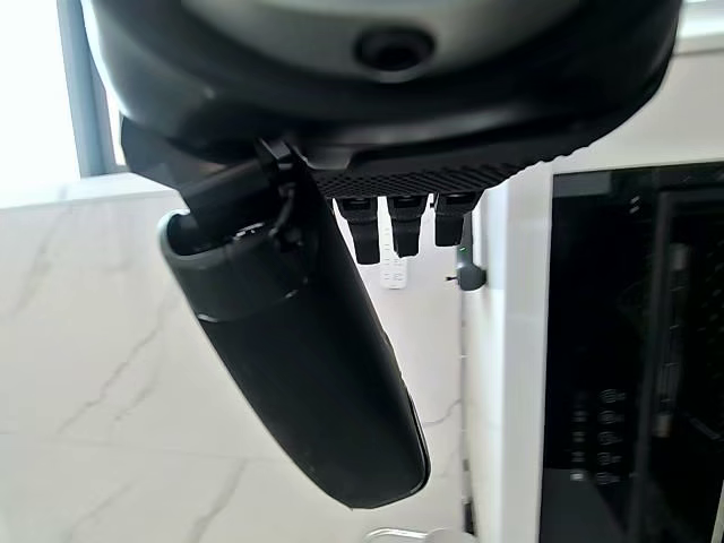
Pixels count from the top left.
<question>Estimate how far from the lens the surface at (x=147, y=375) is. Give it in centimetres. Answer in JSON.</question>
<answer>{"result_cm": 102.9}</answer>
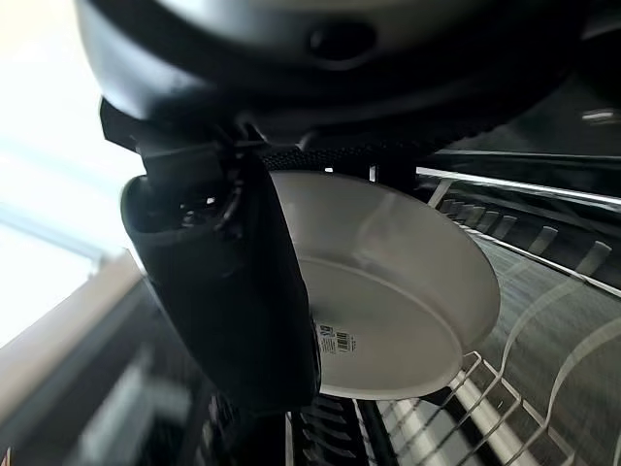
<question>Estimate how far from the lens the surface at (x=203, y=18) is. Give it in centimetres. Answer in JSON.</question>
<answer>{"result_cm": 3.8}</answer>
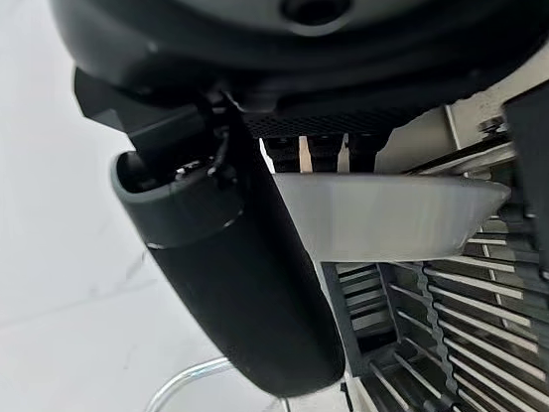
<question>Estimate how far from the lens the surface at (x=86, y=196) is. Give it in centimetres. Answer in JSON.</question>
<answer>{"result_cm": 48.4}</answer>
